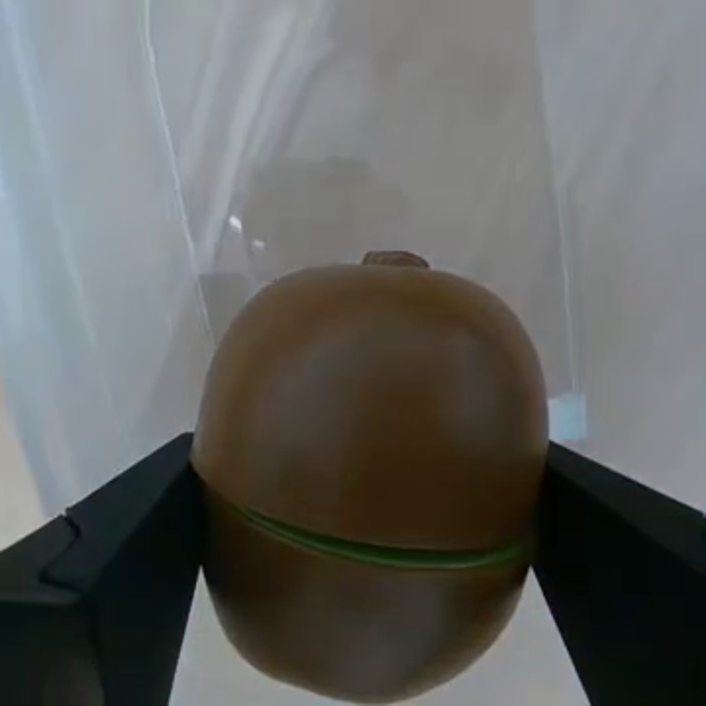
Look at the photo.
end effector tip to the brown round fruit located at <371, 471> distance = 1.2 inches
